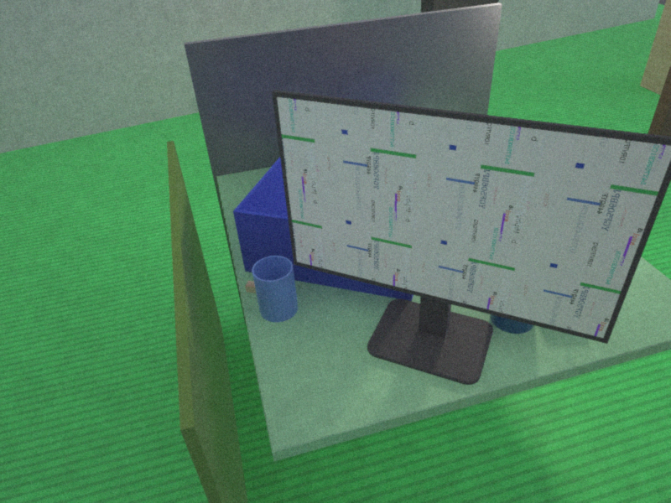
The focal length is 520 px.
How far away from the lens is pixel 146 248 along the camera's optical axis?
244.9 centimetres

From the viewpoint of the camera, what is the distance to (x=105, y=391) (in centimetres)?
179.0

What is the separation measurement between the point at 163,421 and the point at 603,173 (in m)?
1.50

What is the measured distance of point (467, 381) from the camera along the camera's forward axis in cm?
93.5

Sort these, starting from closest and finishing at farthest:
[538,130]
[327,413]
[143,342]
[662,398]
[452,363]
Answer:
[538,130] < [327,413] < [452,363] < [662,398] < [143,342]

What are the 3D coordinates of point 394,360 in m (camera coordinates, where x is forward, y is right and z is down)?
(0.983, 0.112, 0.206)

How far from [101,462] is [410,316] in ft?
3.68

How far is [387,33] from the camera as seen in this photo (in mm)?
1503

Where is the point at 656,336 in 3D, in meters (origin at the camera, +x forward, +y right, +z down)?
(1.009, 0.624, 0.166)

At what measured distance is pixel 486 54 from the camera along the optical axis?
162.8 centimetres

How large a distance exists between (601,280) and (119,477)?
1423mm

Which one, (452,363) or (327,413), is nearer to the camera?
(327,413)

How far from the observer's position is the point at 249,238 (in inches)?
45.83

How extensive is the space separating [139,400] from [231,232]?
0.78 m

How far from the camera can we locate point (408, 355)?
3.249 feet

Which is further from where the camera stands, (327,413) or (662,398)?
(662,398)

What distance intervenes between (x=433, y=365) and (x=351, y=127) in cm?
46.0

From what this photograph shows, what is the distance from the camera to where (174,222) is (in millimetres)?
1181

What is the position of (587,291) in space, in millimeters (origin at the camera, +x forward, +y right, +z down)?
(816, 396, 63)

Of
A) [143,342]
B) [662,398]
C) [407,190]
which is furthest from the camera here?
[143,342]

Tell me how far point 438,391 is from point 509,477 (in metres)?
0.73

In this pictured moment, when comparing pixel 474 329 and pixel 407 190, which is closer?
pixel 407 190

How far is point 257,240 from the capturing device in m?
1.16
